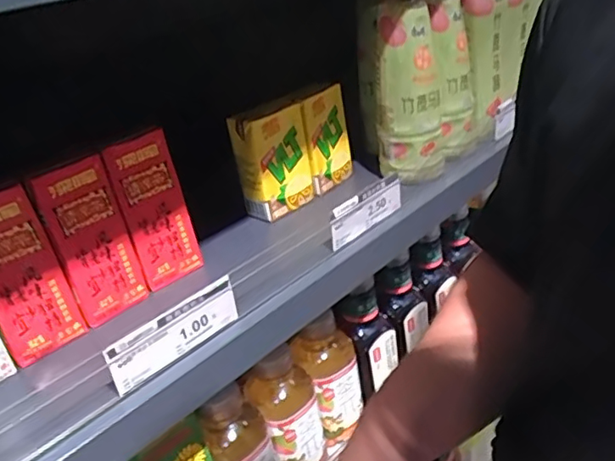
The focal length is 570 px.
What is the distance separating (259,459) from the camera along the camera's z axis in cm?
51.9

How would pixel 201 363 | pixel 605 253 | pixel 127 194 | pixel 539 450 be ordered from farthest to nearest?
1. pixel 127 194
2. pixel 201 363
3. pixel 539 450
4. pixel 605 253

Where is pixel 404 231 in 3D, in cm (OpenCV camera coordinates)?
(9.4, 0.1, 55.6)

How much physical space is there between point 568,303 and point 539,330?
1.16 inches

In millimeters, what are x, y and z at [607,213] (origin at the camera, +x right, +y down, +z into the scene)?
(137, -8, 261)

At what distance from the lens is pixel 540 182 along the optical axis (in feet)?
1.063

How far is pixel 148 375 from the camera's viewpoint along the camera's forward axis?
1.292ft

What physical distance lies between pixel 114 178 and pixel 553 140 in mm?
320

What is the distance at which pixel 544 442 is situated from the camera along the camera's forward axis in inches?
11.91

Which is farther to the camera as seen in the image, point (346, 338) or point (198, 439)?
point (346, 338)

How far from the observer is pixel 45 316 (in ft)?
1.404

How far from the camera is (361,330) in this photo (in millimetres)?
629

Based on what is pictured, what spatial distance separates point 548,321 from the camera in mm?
304

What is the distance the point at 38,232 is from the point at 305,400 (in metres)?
0.290

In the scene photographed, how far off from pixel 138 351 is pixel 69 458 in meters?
0.075

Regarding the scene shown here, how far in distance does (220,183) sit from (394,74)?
29.2cm

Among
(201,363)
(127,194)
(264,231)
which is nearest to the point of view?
(201,363)

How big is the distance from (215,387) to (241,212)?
0.430 m

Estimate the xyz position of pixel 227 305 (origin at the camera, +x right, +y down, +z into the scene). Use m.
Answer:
(-0.060, 0.057, 0.433)

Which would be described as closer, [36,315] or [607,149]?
[607,149]

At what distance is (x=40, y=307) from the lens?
1.391 feet

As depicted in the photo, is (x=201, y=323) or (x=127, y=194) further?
(x=127, y=194)

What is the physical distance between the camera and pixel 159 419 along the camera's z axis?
1.282 ft
